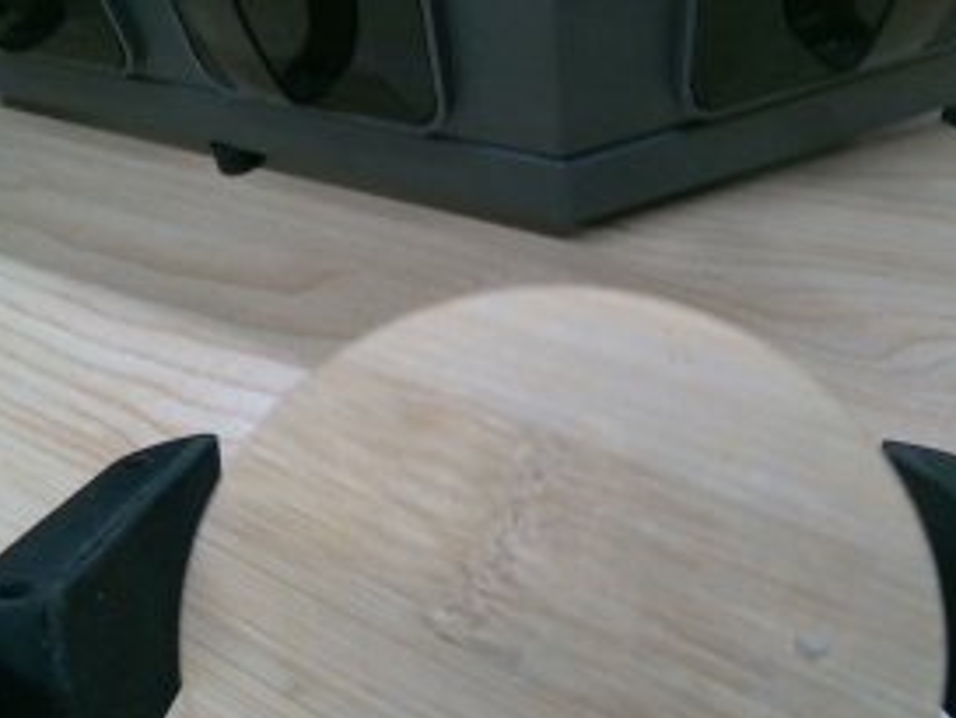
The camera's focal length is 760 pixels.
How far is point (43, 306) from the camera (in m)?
0.228
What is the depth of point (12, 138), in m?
0.286
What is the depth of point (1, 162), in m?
0.276
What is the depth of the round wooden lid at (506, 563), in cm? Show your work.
True span: about 6.3 cm
Edges: (194, 563), (929, 563)
Apparent span = 929 - 194 = 735 px
Depth = focal length * true span / apparent span = 760 * 6.3 / 735 = 6.5 cm
